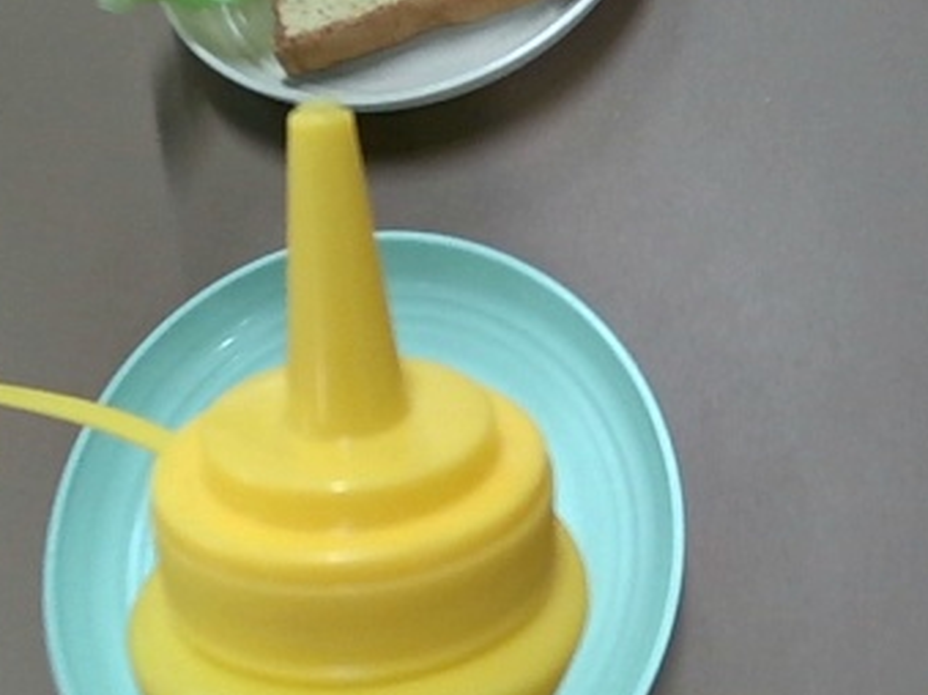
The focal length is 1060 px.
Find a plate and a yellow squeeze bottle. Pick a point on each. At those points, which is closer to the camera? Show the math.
Plate: pixel (474, 310), depth ≈ 34.5 cm
Yellow squeeze bottle: pixel (359, 614), depth ≈ 8.7 cm
Comparison: 8.7 < 34.5
Answer: yellow squeeze bottle
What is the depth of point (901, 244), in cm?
33.9
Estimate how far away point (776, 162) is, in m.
0.356
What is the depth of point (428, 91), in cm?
36.0
